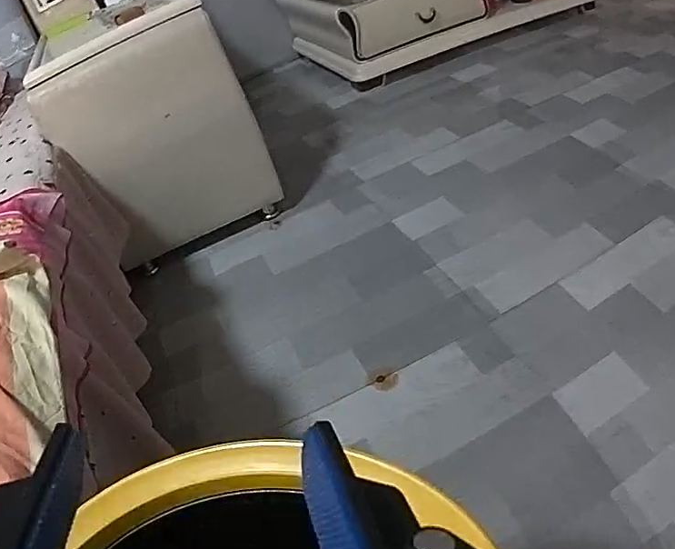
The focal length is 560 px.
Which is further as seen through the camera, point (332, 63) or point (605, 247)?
point (332, 63)

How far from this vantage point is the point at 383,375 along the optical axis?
98.7 centimetres

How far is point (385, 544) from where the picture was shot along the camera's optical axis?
0.09m

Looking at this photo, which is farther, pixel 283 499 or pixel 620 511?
pixel 620 511

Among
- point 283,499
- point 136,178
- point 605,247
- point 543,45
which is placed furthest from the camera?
point 543,45

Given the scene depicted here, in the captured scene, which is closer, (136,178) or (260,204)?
(136,178)

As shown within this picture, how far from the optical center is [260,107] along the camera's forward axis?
2.06m

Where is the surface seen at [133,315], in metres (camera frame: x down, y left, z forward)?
(0.075, 0.368, 0.963)

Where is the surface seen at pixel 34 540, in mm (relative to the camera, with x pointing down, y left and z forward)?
(46, 49, 77)

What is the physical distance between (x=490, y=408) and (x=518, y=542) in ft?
0.78

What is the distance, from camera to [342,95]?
1943 millimetres

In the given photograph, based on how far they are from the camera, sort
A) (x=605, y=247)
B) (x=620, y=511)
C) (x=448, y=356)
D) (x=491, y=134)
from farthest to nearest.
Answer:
(x=491, y=134) → (x=605, y=247) → (x=448, y=356) → (x=620, y=511)

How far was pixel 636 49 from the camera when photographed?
175.1 centimetres

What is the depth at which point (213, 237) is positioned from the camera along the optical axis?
1452mm

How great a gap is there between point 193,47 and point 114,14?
0.27 meters

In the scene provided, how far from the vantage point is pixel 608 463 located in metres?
0.75

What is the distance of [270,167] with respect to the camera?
1371mm

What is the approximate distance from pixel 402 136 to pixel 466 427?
98.7 centimetres

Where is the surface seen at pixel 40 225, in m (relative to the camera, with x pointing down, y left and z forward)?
(-0.075, 0.431, 0.735)

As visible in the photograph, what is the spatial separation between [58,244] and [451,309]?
0.72 metres

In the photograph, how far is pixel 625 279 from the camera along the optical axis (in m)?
1.01

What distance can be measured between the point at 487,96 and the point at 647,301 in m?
0.96

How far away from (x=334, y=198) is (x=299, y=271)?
278 mm
